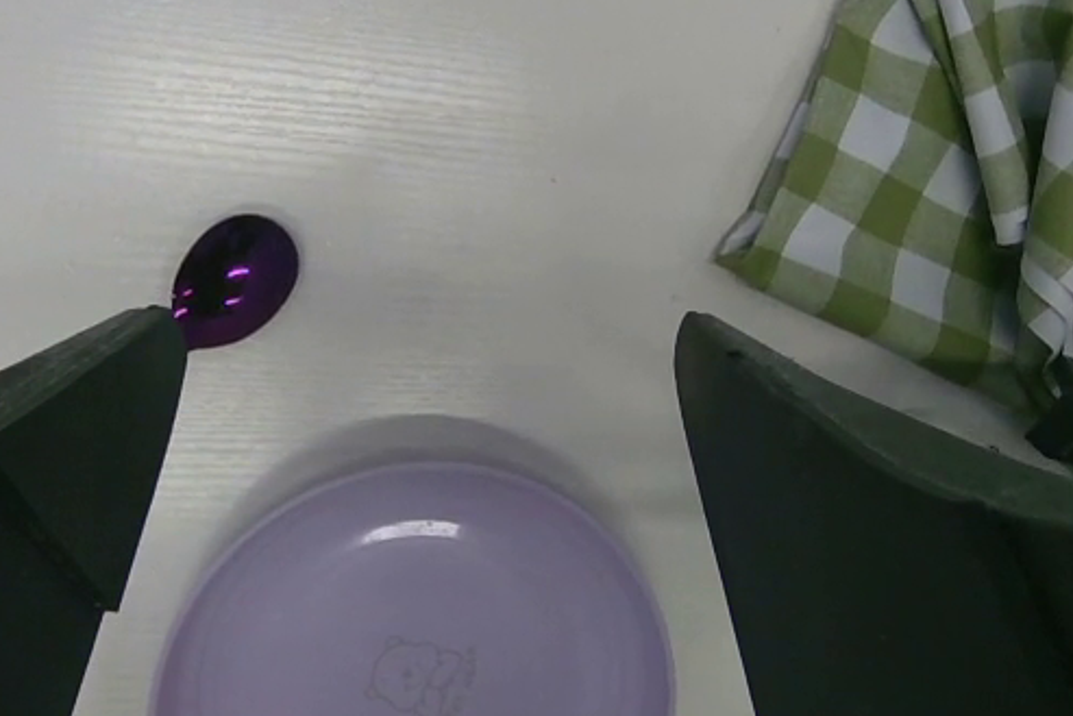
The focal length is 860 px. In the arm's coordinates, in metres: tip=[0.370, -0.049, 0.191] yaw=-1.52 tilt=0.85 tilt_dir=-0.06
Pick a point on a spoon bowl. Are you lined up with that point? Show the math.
Spoon bowl: at (233, 279)
Spot straight below the gripper: (374, 251)
Error right in the picture ≈ -0.050 m
Error up in the picture ≈ -0.008 m
Picture right, in the arm's axes = (cos(yaw), sin(yaw)) = (cos(-1.52), sin(-1.52)) = (0.051, -0.999)
Picture up, in the arm's axes = (-sin(yaw), cos(yaw)) = (0.999, 0.051)
Move = error right × picture right + error up × picture up = -0.050 × (0.051, -0.999) + (-0.008) × (0.999, 0.051) = (-0.011, 0.050) m
Goal = tip + move = (0.370, -0.049) + (-0.011, 0.050) = (0.359, 0.001) m
Distance to move = √((-0.011)² + 0.050²) = 0.051 m
Lined up (within 0.02 m)? 0.051 ≥ 0.02, so no
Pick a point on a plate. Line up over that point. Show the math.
Plate: at (410, 612)
Spot straight below the gripper: (374, 251)
Error right in the picture ≈ 0.014 m
Error up in the picture ≈ -0.145 m
Picture right, in the arm's axes = (cos(yaw), sin(yaw)) = (cos(-1.52), sin(-1.52)) = (0.051, -0.999)
Picture up, in the arm's axes = (-sin(yaw), cos(yaw)) = (0.999, 0.051)
Move = error right × picture right + error up × picture up = 0.014 × (0.051, -0.999) + (-0.145) × (0.999, 0.051) = (-0.144, -0.021) m
Goal = tip + move = (0.370, -0.049) + (-0.144, -0.021) = (0.226, -0.070) m
Distance to move = √((-0.144)² + (-0.021)²) = 0.146 m
Already lined up (within 0.02 m)? 0.146 ≥ 0.02, so no
